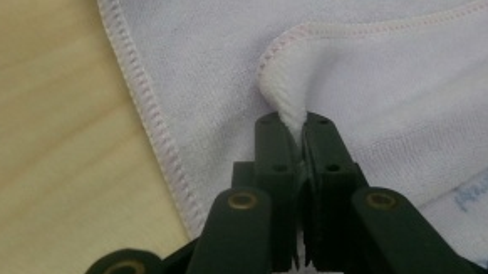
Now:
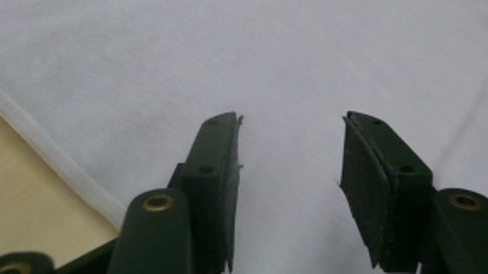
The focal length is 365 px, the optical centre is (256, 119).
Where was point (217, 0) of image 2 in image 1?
out of view
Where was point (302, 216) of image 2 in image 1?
out of view
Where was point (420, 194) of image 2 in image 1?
on the gripper
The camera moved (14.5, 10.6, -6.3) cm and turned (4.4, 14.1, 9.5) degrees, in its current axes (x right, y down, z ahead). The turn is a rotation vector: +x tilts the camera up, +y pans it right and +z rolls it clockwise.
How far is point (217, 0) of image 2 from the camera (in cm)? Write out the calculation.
In image 1: out of view, so can't triangulate
Depth ~ 22.1 cm
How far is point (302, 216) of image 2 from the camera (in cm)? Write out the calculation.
In image 1: out of view, so can't triangulate
Depth ~ 16.2 cm
